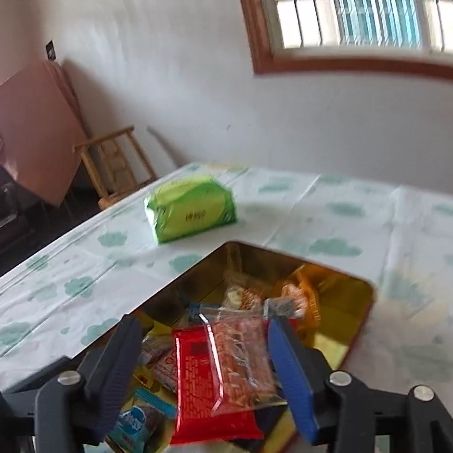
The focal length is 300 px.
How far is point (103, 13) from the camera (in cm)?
143.0
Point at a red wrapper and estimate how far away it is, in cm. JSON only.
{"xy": [197, 425], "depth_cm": 17.3}
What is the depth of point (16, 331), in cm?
33.1
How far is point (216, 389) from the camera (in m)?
0.190
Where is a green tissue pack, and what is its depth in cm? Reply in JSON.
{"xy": [191, 206], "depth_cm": 45.0}
